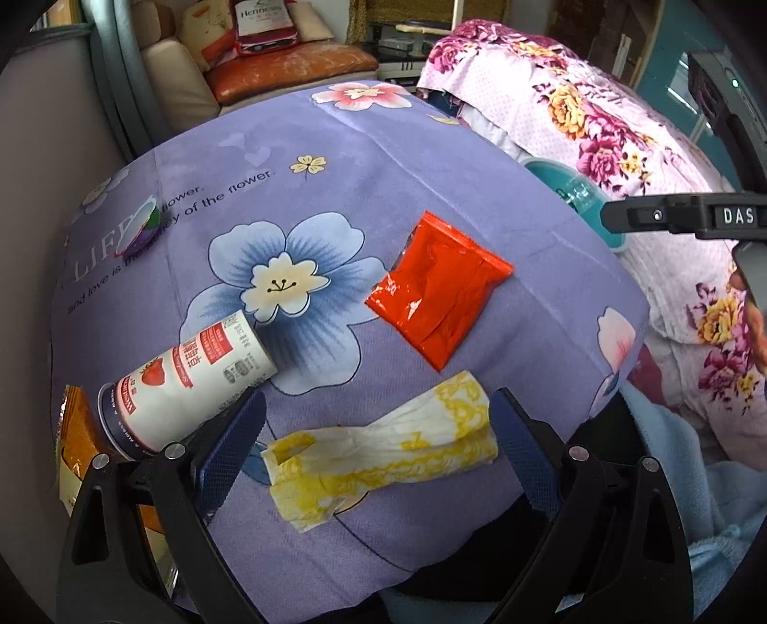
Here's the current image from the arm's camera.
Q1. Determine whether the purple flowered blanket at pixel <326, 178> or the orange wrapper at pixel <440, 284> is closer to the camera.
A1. orange wrapper

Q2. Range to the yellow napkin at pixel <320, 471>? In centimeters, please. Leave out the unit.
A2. 13.3

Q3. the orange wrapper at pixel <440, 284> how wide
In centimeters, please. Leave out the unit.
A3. 6.6

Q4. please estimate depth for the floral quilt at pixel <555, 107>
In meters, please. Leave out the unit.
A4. 0.419

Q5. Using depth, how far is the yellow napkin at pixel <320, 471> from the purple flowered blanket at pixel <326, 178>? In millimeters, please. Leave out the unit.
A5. 256

